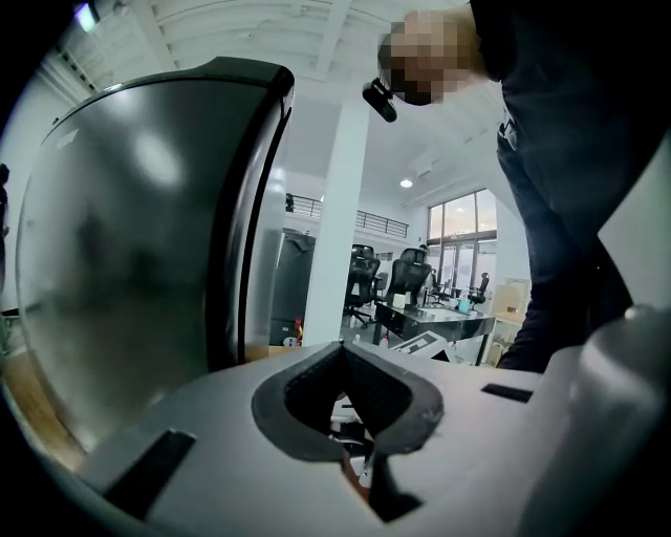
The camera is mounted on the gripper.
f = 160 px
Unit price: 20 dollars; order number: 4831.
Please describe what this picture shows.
A wide-angle view from a gripper shows a person in dark clothing leaning in on the right, a large dark glossy appliance-like object on the left, and desks and office chairs in the background.
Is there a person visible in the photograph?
Yes, on the right.
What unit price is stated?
20 dollars
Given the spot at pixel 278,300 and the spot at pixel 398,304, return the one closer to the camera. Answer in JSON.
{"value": "spot at pixel 398,304"}
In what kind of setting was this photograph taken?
It was taken in a bright, open office or workshop space with a high white ceiling.
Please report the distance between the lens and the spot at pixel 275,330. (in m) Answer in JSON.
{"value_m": 1.29}
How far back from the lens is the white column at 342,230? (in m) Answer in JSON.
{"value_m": 0.96}
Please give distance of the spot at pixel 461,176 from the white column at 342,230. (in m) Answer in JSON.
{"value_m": 6.35}
